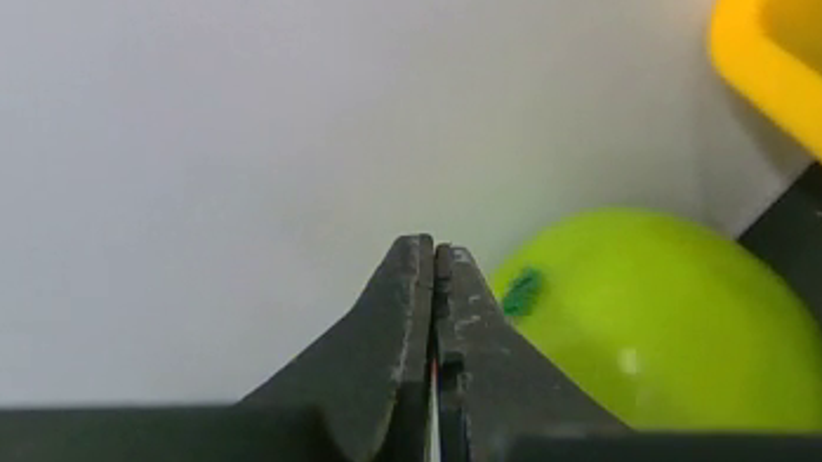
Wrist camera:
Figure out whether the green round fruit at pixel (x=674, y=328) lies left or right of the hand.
right
